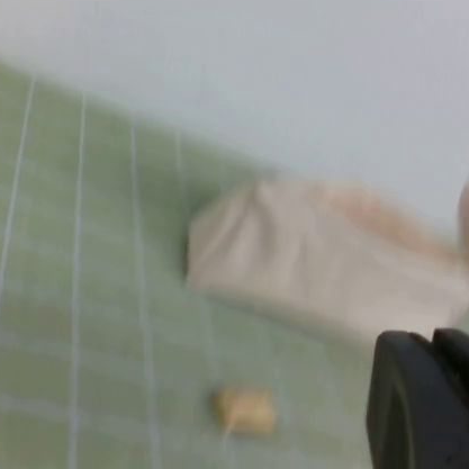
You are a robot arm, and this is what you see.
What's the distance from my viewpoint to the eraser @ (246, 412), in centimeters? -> approx. 40.2 cm
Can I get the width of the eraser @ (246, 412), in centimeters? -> approx. 2.8 cm
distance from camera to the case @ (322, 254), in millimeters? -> approx. 447 mm
